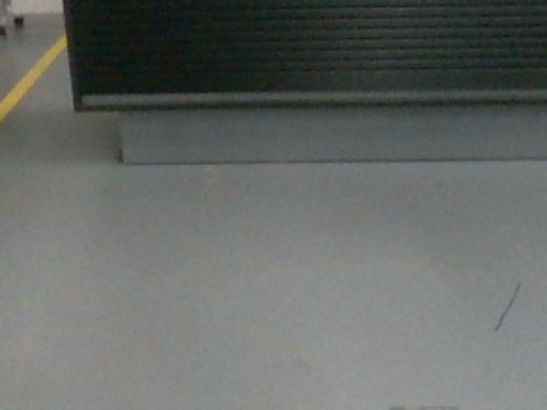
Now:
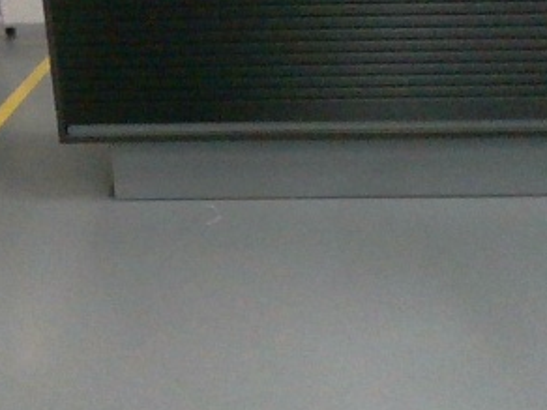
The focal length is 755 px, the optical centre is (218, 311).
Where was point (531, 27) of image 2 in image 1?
[493, 6]
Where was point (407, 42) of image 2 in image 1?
[384, 20]
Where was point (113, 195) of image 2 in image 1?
[121, 161]
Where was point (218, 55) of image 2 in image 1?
[217, 32]
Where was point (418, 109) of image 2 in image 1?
[395, 80]
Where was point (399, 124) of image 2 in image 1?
[378, 94]
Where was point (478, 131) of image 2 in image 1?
[448, 100]
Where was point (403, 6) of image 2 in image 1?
out of view
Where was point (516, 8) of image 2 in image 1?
out of view
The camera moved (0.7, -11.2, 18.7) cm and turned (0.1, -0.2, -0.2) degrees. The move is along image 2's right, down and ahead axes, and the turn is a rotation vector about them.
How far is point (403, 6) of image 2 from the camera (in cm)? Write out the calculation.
Match in image 1: out of view, so can't triangulate
Depth ≈ 139.1 cm
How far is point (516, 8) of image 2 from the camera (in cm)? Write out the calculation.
Match in image 1: out of view, so can't triangulate
Depth ≈ 139.1 cm
